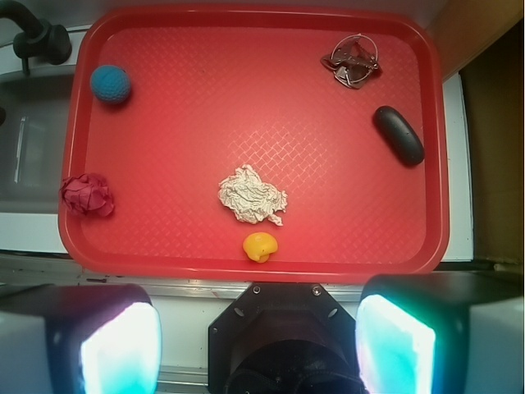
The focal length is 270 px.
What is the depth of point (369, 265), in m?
0.278
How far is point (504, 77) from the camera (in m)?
0.238
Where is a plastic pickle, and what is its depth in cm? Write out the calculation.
Position in the image: (398, 135)
Endpoints: (379, 108), (419, 163)
Size in the image = √((419 − 379)² + (163 − 108)²) = 68 px
True size ≈ 7.2 cm
Depth = focal length × true size ÷ size in the image = 270 × 7.2 ÷ 68 = 28.6 cm
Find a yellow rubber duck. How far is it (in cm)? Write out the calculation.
Position in the image: (260, 246)
Endpoints: (248, 257), (270, 234)
Size in the image = √((270 − 248)² + (257 − 234)²) = 32 px
True size ≈ 3.1 cm
Depth = focal length × true size ÷ size in the image = 270 × 3.1 ÷ 32 = 26.2 cm
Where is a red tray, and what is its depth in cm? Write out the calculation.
Position in the image: (247, 271)
Endpoints: (67, 136), (445, 151)
Size in the image = √((445 − 67)² + (151 − 136)²) = 378 px
True size ≈ 41.6 cm
Depth = focal length × true size ÷ size in the image = 270 × 41.6 ÷ 378 = 29.7 cm
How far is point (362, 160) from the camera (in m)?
0.290
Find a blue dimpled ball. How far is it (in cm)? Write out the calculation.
Position in the image: (111, 83)
Endpoints: (91, 84), (130, 84)
Size in the image = 130 − 91 = 39 px
True size ≈ 4.1 cm
Depth = focal length × true size ÷ size in the image = 270 × 4.1 ÷ 39 = 28.4 cm
